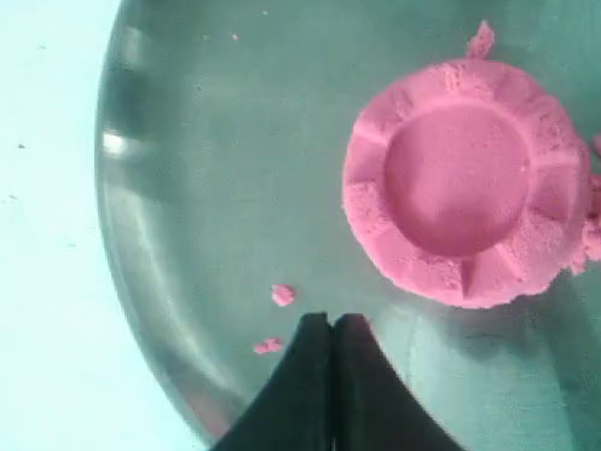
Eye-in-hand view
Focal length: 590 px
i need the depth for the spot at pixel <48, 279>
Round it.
23cm

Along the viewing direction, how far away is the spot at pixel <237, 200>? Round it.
21cm

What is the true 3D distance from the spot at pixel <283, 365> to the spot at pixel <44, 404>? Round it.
16cm

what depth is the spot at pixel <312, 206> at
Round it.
20cm

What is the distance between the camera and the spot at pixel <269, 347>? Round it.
20cm

